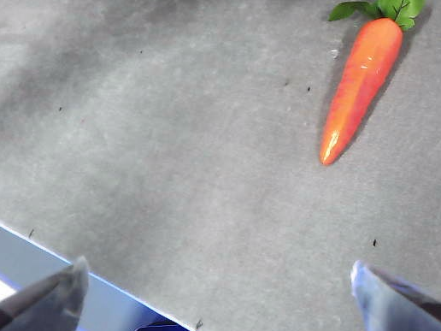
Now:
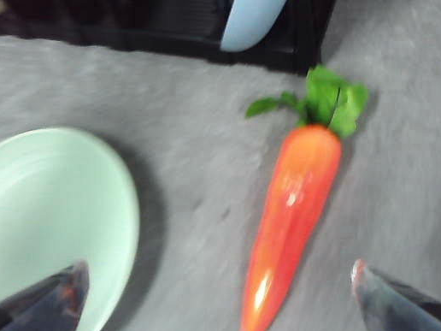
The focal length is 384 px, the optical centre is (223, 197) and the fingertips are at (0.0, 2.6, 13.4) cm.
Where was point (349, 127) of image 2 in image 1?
[409, 23]
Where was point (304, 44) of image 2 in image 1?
out of view
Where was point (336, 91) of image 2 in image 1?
out of view
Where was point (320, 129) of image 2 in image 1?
[389, 20]
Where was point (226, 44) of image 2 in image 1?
out of view
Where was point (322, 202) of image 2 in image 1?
[386, 73]
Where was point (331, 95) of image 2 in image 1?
[397, 0]
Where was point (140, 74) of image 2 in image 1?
out of view
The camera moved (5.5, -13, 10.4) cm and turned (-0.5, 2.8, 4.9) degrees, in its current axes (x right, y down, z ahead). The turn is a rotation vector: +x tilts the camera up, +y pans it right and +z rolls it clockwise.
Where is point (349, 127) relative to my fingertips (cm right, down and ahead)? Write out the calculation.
In image 1: (409, 23)
Lens distortion: small
Corrected for the turn = (409, 23) rotated by (0.5, -2.8, -4.9) degrees = (372, 8)
Shift in y = 8 - 127 = -119 px
Pixels from centre = 8 - 197 = -189 px
Depth = (focal length * move down - pixels from centre * move ahead) / shift = (384 * (-13) - (-189) * 10.4) / (-119) = (-4992 - (-1965.6)) / (-119) = -3026.4 / (-119) = 25.4 cm
Right of the camera = (x - centre x) * depth / focal length = (349 - 223) * 25.4 / 384 = 8.3 cm
Down from the camera = (y - centre y) * depth / focal length = (127 - 197) * 25.4 / 384 = -4.6 cm
From the fingertips = (right, down, depth) - fingertips = (8.3, -4.6, 25.4) - (0.0, 2.6, 13.4) = (8.3, -7.2, 12.0) cm
Between the fingers? no
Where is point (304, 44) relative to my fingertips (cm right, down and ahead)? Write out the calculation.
In image 1: out of view, so can't triangulate
Depth by eye ~ 27.8 cm
Right of the camera = (x - centre x) * depth / focal length = (304 - 223) * 27.8 / 384 = 5.9 cm
Down from the camera = (y - centre y) * depth / focal length = (44 - 197) * 27.8 / 384 = -11.1 cm
From the fingertips = (right, down, depth) - fingertips = (5.9, -11.1, 27.8) - (0.0, 2.6, 13.4) = (5.9, -13.7, 14.4) cm
Between the fingers? no
